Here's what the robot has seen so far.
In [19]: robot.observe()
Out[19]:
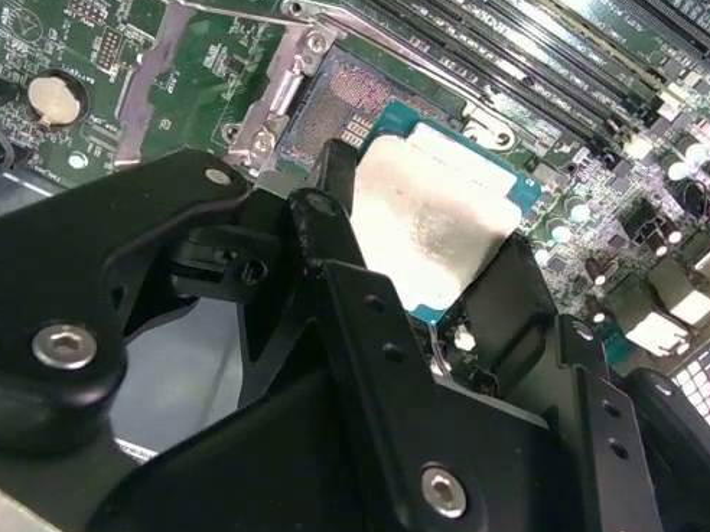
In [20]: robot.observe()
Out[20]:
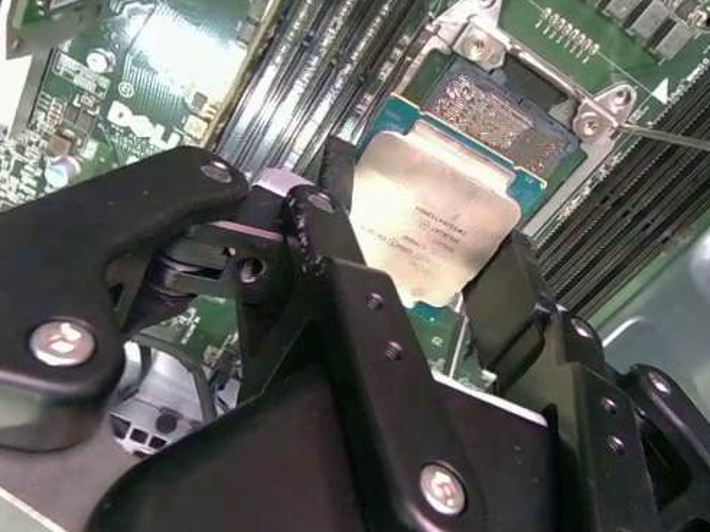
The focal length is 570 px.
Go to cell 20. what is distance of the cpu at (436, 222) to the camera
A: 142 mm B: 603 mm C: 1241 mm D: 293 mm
A
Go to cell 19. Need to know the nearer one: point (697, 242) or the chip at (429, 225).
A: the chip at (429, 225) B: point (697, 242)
A
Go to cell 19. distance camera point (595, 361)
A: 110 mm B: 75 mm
A
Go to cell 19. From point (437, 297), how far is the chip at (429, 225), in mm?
23 mm
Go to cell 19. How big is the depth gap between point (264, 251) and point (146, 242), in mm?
22 mm
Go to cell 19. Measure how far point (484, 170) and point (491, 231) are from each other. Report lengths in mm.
16 mm
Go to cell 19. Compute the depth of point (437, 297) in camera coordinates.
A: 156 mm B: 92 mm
A
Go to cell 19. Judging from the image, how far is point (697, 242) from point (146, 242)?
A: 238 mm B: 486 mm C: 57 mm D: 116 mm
A
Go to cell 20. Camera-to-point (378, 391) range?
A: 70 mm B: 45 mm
A
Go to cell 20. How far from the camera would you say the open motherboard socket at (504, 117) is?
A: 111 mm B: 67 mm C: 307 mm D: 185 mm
D
